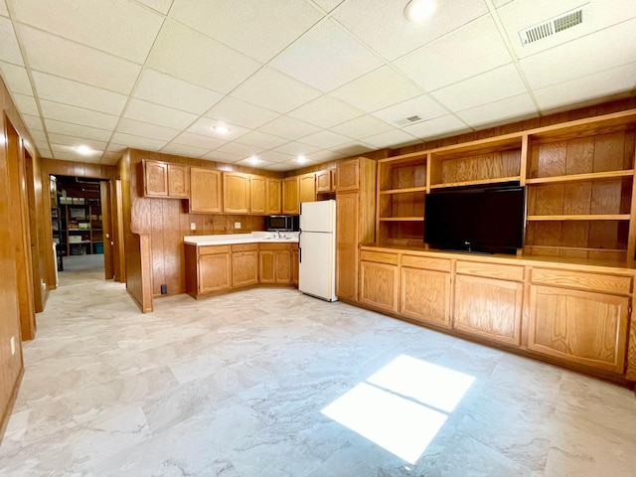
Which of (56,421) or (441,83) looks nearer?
(56,421)

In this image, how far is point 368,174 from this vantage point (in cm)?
427

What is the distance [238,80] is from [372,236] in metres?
2.91

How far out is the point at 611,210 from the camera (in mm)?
2797

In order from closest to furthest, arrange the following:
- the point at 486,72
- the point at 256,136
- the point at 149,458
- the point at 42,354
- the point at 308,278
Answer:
the point at 149,458, the point at 486,72, the point at 42,354, the point at 256,136, the point at 308,278

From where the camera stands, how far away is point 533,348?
8.75 feet

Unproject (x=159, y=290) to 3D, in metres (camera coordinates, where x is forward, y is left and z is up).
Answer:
(4.80, 2.77, -0.91)

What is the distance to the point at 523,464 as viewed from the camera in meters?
1.52

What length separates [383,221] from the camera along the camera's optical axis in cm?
451

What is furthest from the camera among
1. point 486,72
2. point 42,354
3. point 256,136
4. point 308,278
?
point 308,278

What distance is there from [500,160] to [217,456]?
4.08 m

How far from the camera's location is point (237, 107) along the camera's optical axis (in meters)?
2.85

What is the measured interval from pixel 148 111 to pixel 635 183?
478 cm

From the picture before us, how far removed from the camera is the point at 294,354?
275 centimetres

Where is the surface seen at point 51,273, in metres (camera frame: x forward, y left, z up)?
(5.33, 5.16, -0.68)

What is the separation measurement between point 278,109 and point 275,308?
2.75 meters

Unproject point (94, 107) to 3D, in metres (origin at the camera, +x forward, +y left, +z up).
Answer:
(2.81, 2.28, 1.33)

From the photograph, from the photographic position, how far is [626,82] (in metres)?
2.35

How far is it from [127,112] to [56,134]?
1.62 m

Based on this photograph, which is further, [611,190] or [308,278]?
[308,278]

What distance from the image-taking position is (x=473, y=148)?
3.46 m

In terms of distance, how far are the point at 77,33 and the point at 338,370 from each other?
3076mm

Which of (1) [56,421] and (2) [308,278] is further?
(2) [308,278]
